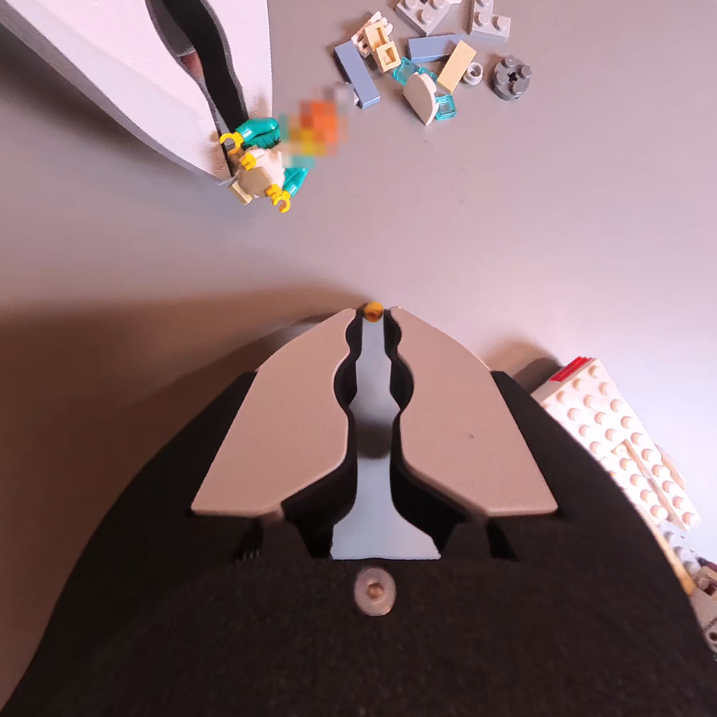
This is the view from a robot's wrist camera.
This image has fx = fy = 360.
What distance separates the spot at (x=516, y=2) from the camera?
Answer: 141 millimeters.
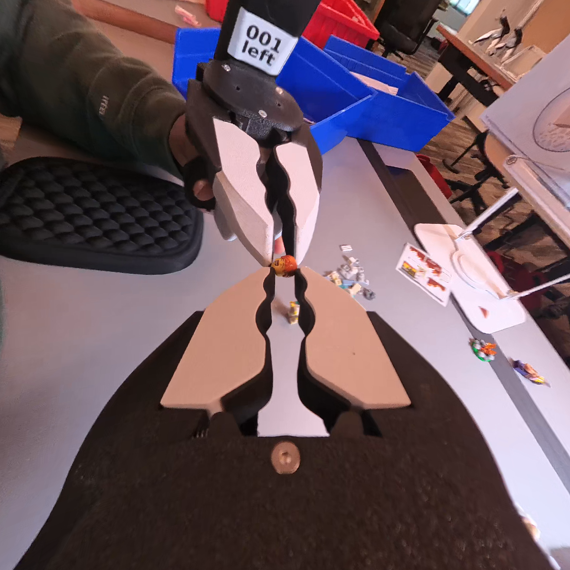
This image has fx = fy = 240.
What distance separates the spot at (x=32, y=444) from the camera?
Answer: 163 millimeters.
